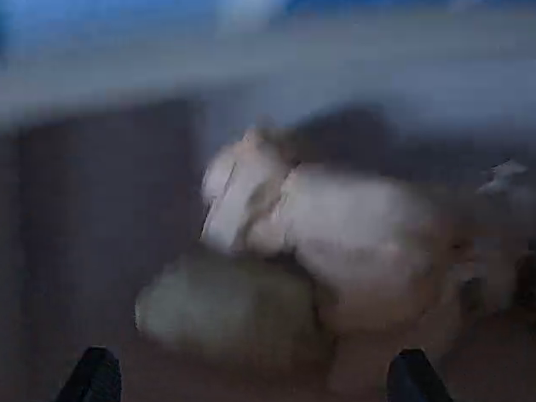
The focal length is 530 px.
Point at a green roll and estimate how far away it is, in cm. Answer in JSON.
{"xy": [231, 310], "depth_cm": 24.8}
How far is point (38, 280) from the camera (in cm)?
27.2
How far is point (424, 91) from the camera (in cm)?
34.4
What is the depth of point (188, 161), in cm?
31.2
